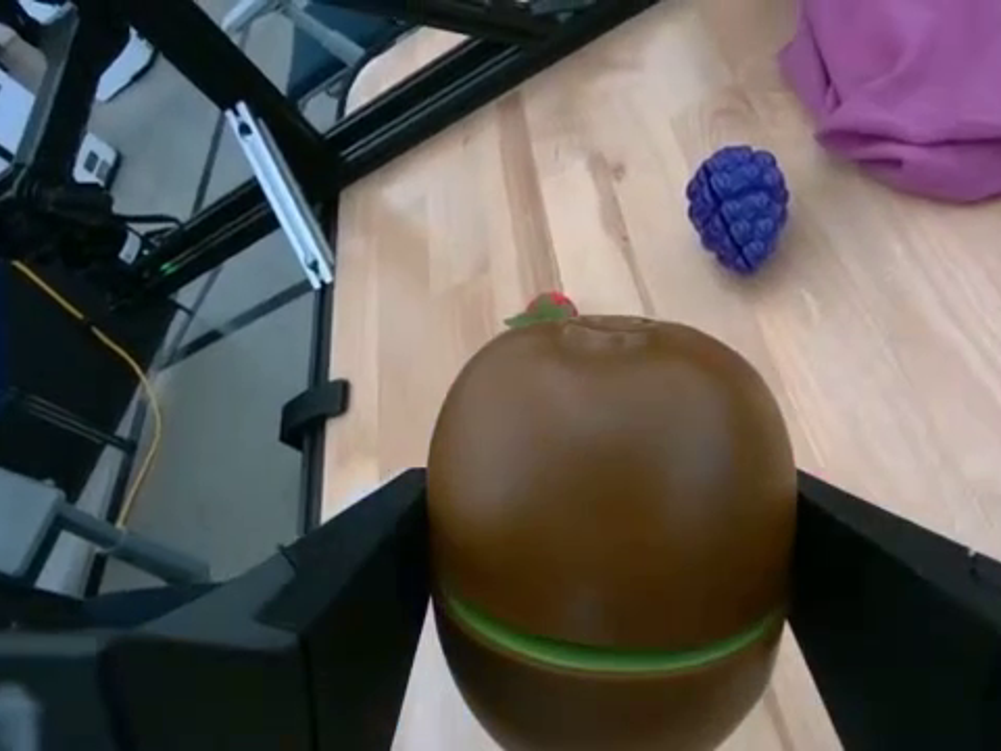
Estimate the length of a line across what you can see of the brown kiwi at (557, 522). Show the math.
Real span ≈ 4.9 cm
Endpoints: (430, 522), (795, 522)
Span in the image = 795 - 430 = 365 px
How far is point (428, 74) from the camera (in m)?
0.595
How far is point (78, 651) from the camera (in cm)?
3.6
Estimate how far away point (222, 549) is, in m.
1.765
